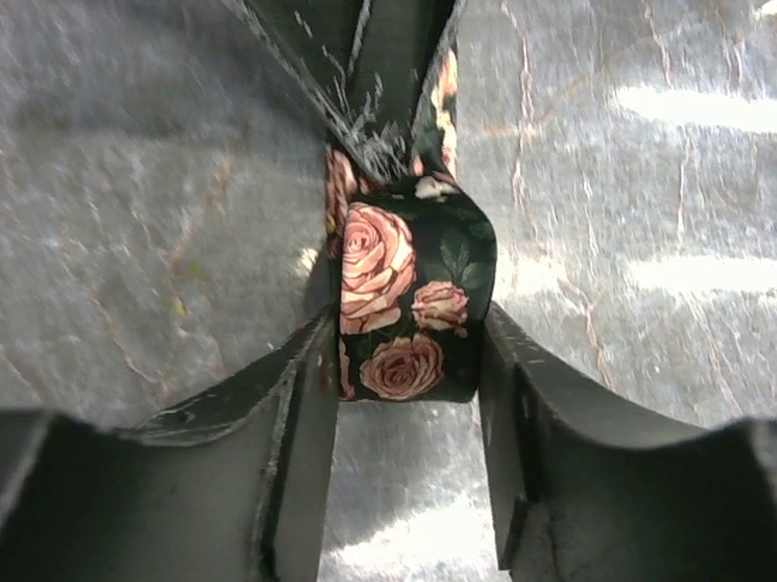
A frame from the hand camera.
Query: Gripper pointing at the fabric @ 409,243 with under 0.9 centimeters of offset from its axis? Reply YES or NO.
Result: NO
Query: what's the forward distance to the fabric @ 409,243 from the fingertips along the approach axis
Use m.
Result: 0.008 meters
